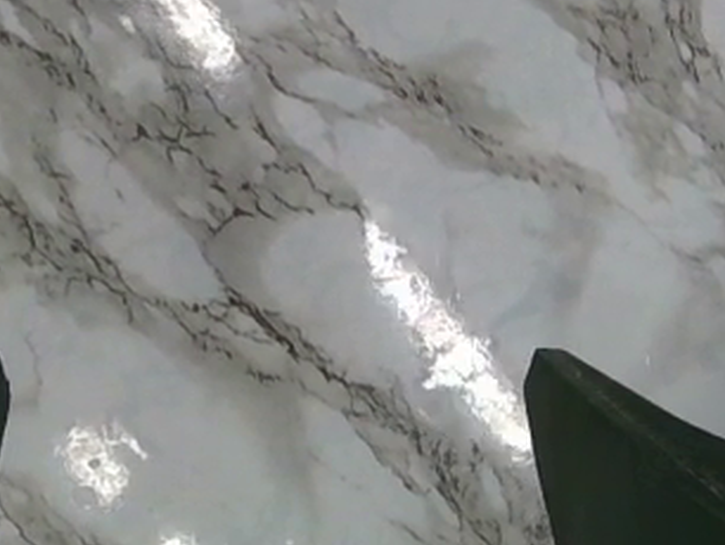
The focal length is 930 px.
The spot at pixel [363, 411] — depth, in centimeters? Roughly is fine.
about 32 cm
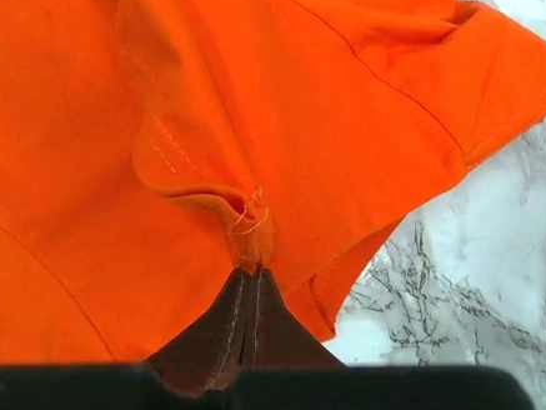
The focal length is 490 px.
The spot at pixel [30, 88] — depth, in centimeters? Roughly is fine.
about 25 cm
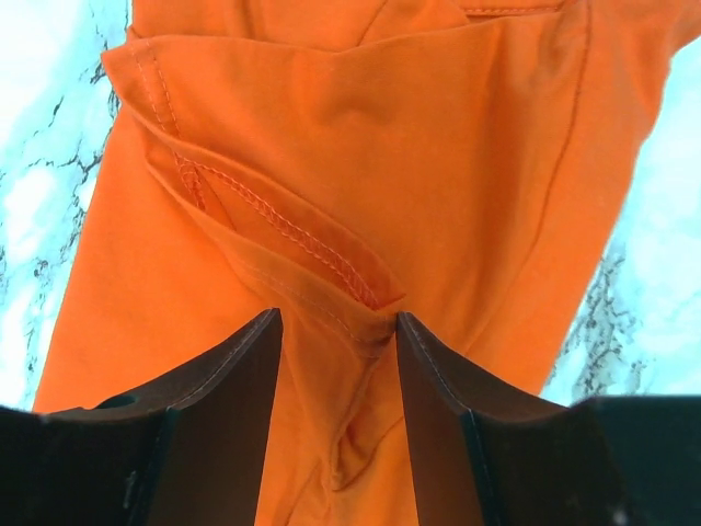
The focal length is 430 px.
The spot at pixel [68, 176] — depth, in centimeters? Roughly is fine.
about 18 cm
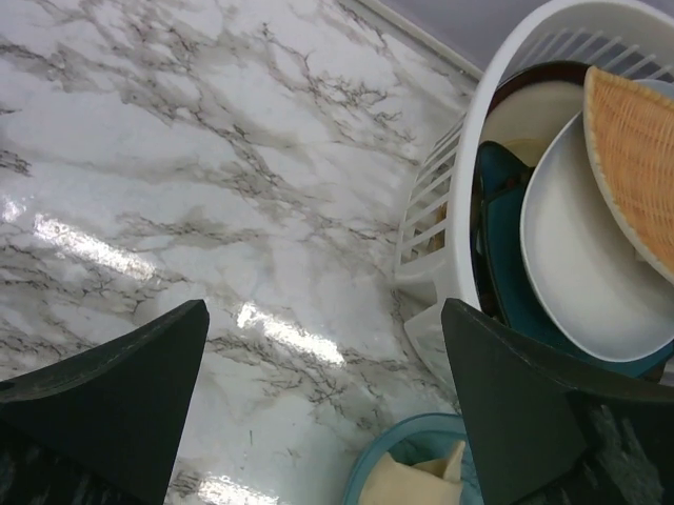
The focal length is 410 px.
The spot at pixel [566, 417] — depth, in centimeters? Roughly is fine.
about 7 cm
